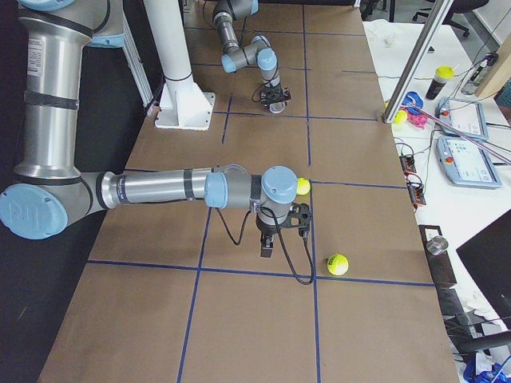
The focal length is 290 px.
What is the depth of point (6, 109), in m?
0.737
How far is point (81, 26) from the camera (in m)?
0.538
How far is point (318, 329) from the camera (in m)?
0.911
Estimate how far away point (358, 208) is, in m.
1.163
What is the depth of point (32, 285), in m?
0.909
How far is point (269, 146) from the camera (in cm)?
135.4
